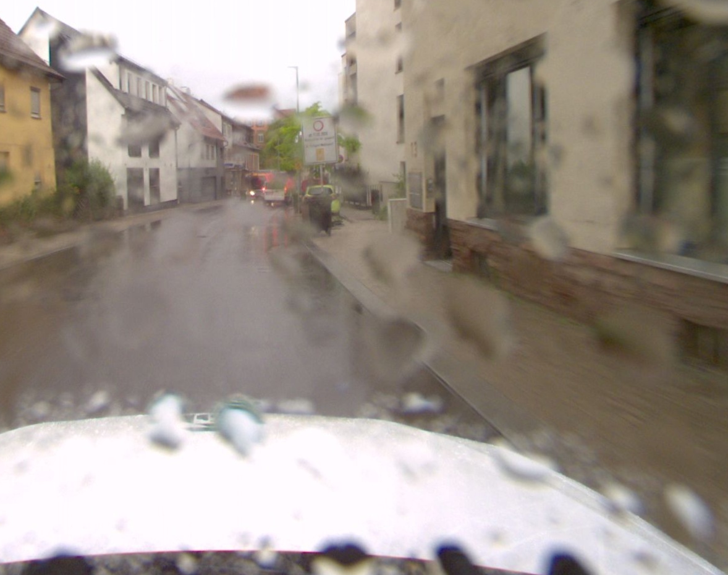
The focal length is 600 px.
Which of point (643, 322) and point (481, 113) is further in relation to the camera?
point (481, 113)

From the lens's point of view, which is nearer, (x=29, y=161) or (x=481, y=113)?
(x=481, y=113)

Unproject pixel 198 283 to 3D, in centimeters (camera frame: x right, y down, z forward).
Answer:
(-264, -3, 929)

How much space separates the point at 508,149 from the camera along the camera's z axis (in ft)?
33.6

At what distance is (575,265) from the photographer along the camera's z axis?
7086 mm

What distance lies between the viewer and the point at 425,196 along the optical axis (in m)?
11.8

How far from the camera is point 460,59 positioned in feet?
31.0

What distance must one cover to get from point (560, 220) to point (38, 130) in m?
18.8

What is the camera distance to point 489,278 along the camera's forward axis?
930cm

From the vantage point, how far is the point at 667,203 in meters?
6.48

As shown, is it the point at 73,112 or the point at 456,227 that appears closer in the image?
the point at 456,227

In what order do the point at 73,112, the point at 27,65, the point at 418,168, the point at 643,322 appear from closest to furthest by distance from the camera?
the point at 643,322, the point at 418,168, the point at 27,65, the point at 73,112

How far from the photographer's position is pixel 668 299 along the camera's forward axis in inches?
229

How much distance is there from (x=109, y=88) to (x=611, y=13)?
27.6 metres

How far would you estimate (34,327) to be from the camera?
20.1 feet

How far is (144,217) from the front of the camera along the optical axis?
29.1 meters

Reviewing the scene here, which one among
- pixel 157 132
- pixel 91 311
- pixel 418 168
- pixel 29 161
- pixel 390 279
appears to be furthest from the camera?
pixel 157 132

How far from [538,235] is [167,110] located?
3618 cm

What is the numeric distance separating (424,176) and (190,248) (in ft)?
20.5

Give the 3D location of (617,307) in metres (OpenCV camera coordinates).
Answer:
(2.20, 0.12, 6.50)

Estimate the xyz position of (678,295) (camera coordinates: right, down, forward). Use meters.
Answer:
(2.37, -0.01, 5.71)

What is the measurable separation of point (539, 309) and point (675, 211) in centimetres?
170

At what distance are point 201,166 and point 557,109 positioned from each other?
149ft
